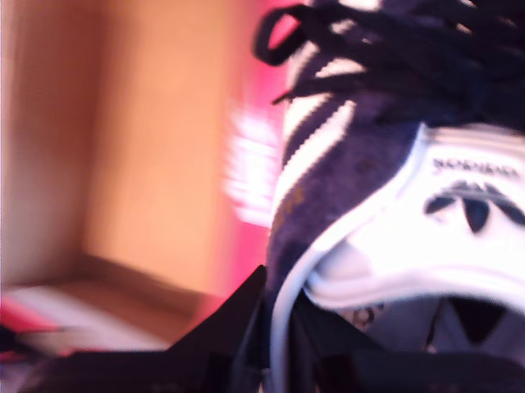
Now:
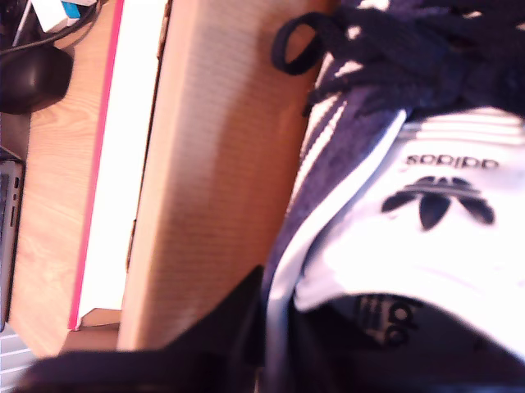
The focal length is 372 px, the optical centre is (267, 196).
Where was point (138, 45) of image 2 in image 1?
out of view
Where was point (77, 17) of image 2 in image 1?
out of view
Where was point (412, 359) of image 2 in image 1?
on the gripper
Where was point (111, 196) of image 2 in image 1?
out of view
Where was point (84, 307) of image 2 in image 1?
out of view
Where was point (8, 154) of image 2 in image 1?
out of view
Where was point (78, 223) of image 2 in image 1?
out of view
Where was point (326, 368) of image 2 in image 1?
on the gripper
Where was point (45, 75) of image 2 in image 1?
out of view
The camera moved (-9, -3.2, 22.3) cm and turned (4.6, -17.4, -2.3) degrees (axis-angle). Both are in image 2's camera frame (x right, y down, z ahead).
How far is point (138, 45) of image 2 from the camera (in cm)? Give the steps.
Match in image 1: out of view, so can't triangulate
Depth by eye ≈ 30.8 cm
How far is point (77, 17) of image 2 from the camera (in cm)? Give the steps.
Match in image 1: out of view, so can't triangulate
Depth by eye ≈ 41.2 cm
